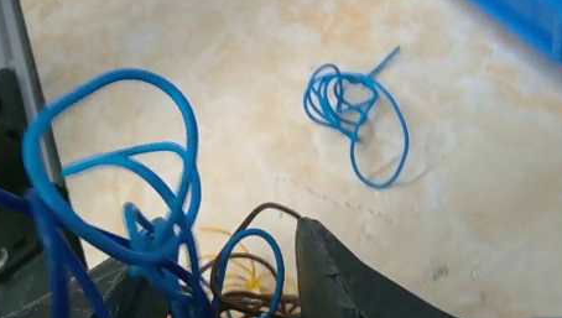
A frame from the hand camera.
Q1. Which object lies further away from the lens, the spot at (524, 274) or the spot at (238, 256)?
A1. The spot at (238, 256).

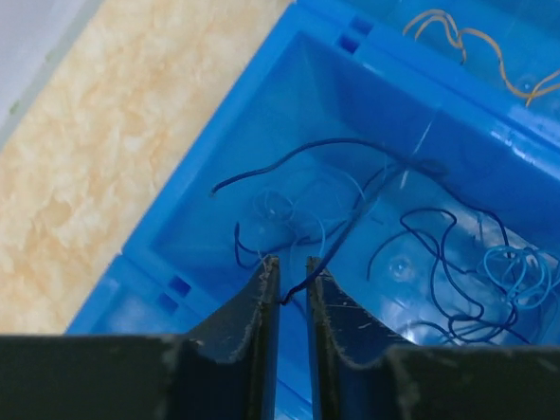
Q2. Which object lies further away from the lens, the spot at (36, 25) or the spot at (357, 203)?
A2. The spot at (36, 25).

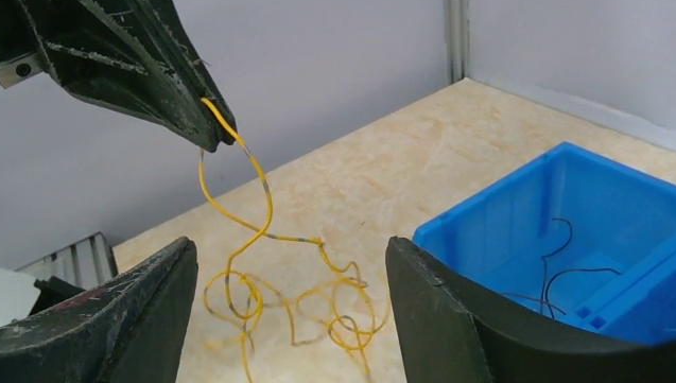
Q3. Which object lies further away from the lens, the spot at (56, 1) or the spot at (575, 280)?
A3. The spot at (575, 280).

